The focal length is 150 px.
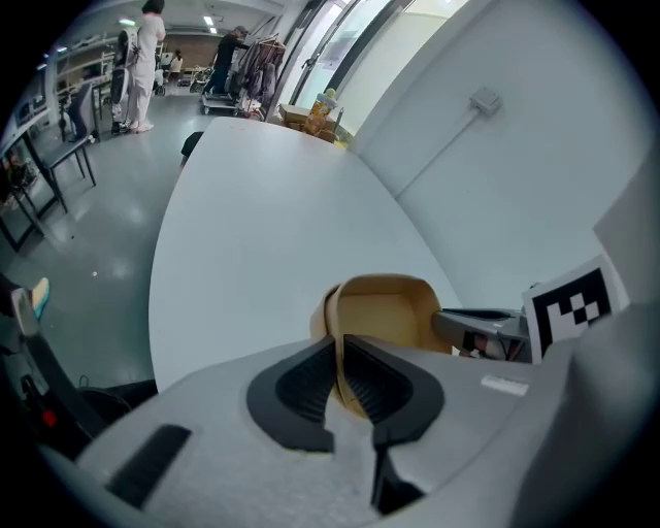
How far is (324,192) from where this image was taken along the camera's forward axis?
0.32m

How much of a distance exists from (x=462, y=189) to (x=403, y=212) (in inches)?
8.78

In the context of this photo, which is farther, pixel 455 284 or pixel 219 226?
pixel 455 284

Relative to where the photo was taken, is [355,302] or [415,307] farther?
[415,307]

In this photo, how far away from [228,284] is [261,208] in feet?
0.41

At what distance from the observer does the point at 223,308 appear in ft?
0.41

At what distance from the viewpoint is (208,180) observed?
18.6 cm

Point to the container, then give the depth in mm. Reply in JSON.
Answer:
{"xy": [388, 316], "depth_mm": 157}

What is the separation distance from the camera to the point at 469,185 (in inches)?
15.06

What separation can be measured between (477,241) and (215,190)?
2.244ft

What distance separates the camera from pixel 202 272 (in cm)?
12.9

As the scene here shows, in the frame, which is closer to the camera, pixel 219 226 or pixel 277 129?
pixel 219 226

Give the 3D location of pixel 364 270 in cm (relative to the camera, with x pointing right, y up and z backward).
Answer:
(5.1, -1.8, -24.9)

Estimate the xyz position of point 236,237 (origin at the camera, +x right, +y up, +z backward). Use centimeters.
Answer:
(-11.7, 2.7, -16.9)

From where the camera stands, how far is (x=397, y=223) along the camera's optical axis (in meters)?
0.42

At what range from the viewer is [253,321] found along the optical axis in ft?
0.44

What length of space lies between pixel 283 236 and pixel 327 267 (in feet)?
0.24

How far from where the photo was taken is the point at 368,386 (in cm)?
7.4
